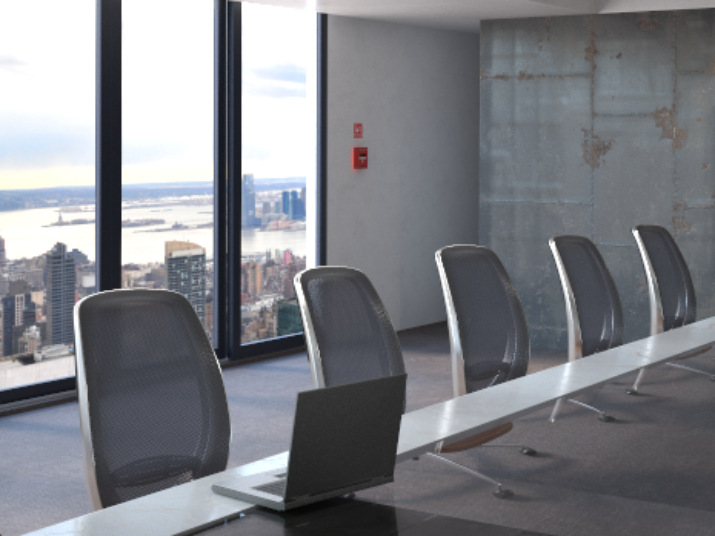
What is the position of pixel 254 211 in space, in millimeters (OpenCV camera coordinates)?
(-740, -411, 9800)

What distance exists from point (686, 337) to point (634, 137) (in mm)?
4272

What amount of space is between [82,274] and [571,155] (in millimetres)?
3848

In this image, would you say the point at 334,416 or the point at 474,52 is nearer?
the point at 334,416

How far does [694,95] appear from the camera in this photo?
9.68 meters

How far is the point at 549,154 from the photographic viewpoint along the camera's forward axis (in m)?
10.3

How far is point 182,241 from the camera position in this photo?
9.27 meters

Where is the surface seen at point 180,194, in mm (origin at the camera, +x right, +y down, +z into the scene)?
(-1196, -501, 9221)

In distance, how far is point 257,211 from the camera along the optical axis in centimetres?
983

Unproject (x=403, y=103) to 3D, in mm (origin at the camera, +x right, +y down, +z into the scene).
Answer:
(386, -1375, 11324)

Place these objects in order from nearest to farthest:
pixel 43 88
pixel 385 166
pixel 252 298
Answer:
1. pixel 43 88
2. pixel 252 298
3. pixel 385 166

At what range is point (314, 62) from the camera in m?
10.3

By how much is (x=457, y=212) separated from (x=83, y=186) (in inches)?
178

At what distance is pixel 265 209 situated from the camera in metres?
9.91

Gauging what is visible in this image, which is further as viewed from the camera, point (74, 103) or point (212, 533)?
point (74, 103)

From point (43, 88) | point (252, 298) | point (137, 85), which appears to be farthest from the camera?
point (252, 298)

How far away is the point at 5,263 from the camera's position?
26.2 feet

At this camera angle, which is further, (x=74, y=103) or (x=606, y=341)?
(x=74, y=103)

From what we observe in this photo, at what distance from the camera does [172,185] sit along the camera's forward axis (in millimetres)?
9150

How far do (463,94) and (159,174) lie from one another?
3977 mm

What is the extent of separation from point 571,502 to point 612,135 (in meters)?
7.09

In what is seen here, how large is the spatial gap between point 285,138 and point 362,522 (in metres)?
7.15

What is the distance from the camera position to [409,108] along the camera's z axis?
11.4 metres
